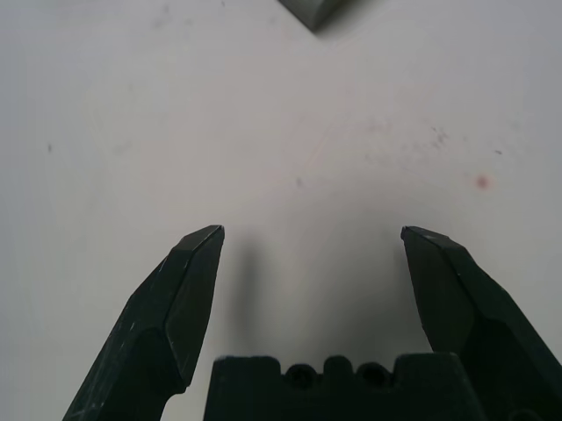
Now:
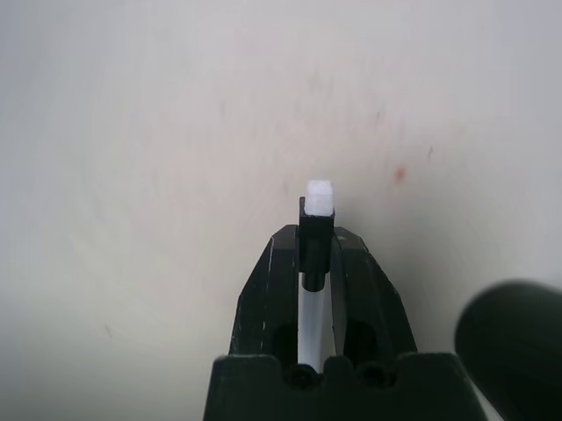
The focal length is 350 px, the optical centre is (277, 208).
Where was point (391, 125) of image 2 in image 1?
[455, 145]
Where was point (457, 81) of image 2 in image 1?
[493, 87]
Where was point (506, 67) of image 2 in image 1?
[526, 63]
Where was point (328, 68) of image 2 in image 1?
[381, 114]
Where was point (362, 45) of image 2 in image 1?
[401, 84]
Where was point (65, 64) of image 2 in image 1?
[129, 196]
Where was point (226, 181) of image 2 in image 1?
[330, 253]
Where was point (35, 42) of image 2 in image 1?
[92, 185]
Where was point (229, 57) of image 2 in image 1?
[288, 134]
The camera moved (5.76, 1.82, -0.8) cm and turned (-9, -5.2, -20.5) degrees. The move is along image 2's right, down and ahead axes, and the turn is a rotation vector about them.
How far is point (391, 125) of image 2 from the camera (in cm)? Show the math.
In image 1: (455, 145)
Lens distortion: small
Corrected for the turn = (455, 145) rotated by (9, 5.2, 20.5) degrees = (524, 161)
Shift in x = 524 - 391 = 133 px
Pixels from centre = 524 - 277 = 247 px
Depth = (focal length · move right - pixels from centre · move ahead) / shift = (350 · 5.76 - 247 · (-0.8)) / 133 = (2016 - (-197.6)) / 133 = 2213.6 / 133 = 16.6 cm
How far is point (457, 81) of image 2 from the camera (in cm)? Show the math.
In image 1: (493, 87)
Lens distortion: small
Corrected for the turn = (493, 87) rotated by (9, 5.2, 20.5) degrees = (596, 114)
Shift in x = 596 - 457 = 139 px
Pixels from centre = 596 - 277 = 319 px
Depth = (focal length · move right - pixels from centre · move ahead) / shift = (350 · 5.76 - 319 · (-0.8)) / 139 = (2016 - (-255.2)) / 139 = 2271.2 / 139 = 16.3 cm
